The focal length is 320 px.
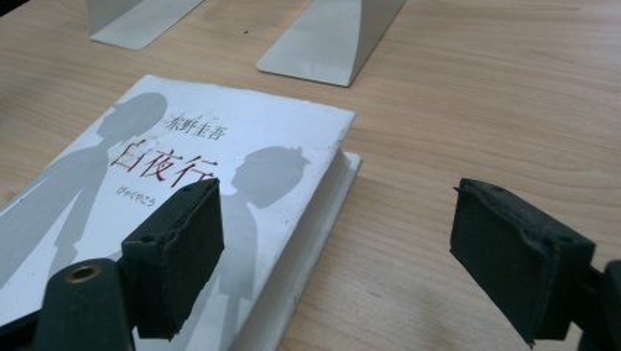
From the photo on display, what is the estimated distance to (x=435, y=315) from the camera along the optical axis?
0.13 meters

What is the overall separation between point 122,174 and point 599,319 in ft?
0.56

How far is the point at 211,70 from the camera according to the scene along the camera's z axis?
0.26m

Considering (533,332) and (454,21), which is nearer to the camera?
(533,332)

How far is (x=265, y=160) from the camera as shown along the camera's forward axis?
142mm

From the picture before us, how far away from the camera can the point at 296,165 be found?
0.14m

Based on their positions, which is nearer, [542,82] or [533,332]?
[533,332]

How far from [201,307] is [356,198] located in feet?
0.31

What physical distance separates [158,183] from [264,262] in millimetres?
65

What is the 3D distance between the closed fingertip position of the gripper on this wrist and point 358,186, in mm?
65

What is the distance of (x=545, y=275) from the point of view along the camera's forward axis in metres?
0.06

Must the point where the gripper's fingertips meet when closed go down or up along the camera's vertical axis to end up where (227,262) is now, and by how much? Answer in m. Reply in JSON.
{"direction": "down", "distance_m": 0.023}

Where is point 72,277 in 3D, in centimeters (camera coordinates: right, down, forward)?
(-4.6, 2.0, 6.1)

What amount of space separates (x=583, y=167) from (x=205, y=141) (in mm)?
189

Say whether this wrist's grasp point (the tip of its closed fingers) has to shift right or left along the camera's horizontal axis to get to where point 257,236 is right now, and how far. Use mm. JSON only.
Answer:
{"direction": "left", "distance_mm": 29}

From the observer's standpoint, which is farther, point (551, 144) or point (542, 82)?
point (542, 82)

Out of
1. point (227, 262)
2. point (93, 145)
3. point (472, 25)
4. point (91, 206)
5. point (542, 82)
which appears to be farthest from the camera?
point (472, 25)

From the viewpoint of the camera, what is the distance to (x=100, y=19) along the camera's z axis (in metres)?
0.35

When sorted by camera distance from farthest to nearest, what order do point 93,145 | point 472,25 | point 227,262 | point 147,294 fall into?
point 472,25 > point 93,145 > point 227,262 > point 147,294

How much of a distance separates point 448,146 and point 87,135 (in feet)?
0.66

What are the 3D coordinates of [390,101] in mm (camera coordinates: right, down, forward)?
(53, -49, 207)

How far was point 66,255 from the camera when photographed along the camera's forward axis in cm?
12.7

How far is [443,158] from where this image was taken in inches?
6.89

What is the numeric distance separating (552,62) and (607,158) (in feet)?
0.26

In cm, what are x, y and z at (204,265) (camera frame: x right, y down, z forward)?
(-2.7, 2.3, 8.1)

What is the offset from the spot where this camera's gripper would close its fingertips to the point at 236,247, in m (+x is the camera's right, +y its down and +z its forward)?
(-0.036, 0.019, 0.007)

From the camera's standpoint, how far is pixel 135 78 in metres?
0.28
